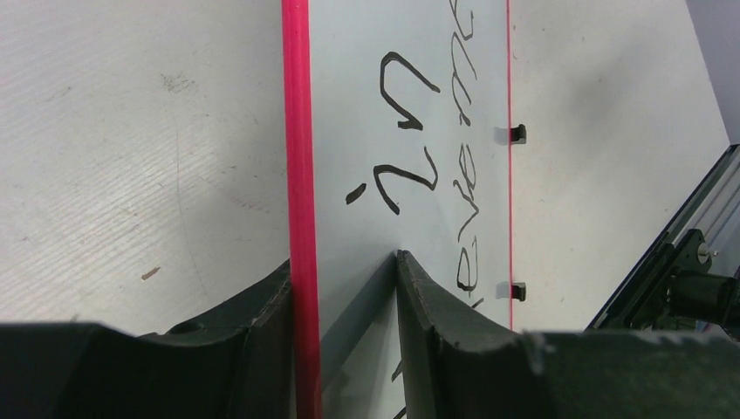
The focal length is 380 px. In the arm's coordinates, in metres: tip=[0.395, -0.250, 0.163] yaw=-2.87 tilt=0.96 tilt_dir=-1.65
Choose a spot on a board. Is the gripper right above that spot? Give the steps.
Board: pixel (396, 65)
Spot straight below the gripper: (354, 257)
Offset right in the picture: about 0.019 m
Offset up in the picture: about 0.079 m
Picture right, in the arm's axes = (cos(yaw), sin(yaw)) = (cos(-2.87), sin(-2.87)) = (-0.963, -0.268)
Picture up, in the arm's axes = (-sin(yaw), cos(yaw)) = (0.268, -0.963)
Move = offset right * picture right + offset up * picture up = 0.019 * (-0.963, -0.268) + 0.079 * (0.268, -0.963) = (0.003, -0.081) m
New position = tip + move = (0.395, -0.250) + (0.003, -0.081) = (0.398, -0.331) m
Length of the move = sqrt(0.003^2 + (-0.081)^2) = 0.081 m
Lined up (within 0.02 m)? 0.081 >= 0.02, so no
